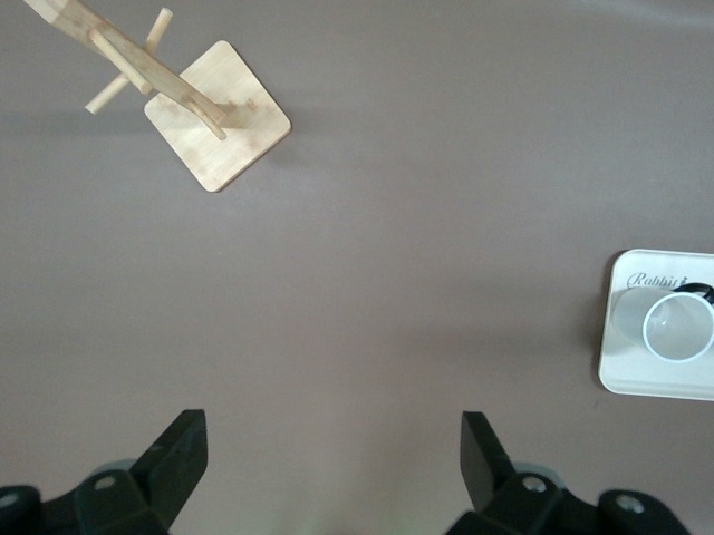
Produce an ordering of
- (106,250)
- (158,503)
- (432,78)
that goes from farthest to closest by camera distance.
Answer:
(106,250)
(432,78)
(158,503)

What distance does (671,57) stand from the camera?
0.606m

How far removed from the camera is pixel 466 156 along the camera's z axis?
2.074 feet

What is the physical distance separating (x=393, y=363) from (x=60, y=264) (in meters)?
0.541

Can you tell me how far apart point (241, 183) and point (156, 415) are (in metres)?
0.396

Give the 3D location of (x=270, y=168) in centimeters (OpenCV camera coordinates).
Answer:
(-13.4, -15.4, 64.4)

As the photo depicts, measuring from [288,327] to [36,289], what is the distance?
1.325 ft

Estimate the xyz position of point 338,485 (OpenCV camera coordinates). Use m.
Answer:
(-0.035, 0.344, 0.694)

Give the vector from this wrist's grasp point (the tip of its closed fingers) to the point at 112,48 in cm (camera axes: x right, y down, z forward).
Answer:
(-17.6, -23.1, 15.8)

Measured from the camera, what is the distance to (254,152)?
63.5cm

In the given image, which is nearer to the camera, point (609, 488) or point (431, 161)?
point (431, 161)

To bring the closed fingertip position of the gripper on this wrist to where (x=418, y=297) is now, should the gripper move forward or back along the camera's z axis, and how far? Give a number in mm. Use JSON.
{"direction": "forward", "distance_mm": 493}

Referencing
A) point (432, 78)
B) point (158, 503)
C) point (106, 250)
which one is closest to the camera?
point (158, 503)

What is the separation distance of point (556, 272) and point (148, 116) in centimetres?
64.8

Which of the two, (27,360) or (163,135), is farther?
(27,360)

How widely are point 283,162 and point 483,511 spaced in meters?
0.607

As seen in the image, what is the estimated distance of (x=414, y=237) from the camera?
0.648 m

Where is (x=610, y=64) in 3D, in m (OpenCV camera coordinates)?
(0.356, -0.297, 0.610)

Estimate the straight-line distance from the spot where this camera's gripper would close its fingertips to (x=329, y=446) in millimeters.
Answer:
567

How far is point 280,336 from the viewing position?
0.671 metres

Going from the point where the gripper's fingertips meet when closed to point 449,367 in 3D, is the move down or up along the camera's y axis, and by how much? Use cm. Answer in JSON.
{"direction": "down", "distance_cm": 8.4}

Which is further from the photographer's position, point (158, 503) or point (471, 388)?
point (471, 388)

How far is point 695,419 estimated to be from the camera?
66.4cm

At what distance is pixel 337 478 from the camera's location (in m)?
0.693

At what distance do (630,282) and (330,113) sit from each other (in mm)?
512

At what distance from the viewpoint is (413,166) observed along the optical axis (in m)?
0.637

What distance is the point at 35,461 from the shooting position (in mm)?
706
